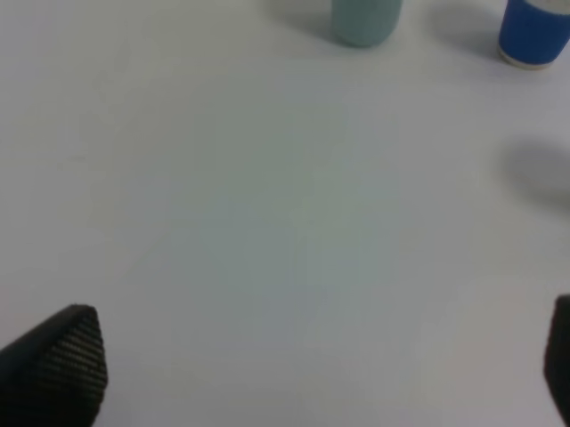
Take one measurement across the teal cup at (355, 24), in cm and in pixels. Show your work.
Actual size ≈ 5.5 cm
Opposite edges: (330, 24), (396, 24)
Apparent size = 396 - 330 = 66 px
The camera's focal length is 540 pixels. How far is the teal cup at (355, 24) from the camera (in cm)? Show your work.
Depth = focal length * actual size / apparent size = 540 * 5.5 / 66 = 45.0 cm
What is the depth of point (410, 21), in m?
0.499
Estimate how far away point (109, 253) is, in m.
0.339
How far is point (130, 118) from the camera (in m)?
0.420
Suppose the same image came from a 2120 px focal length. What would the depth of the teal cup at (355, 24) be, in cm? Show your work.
Depth = focal length * actual size / apparent size = 2120 * 5.5 / 66 = 176.7 cm
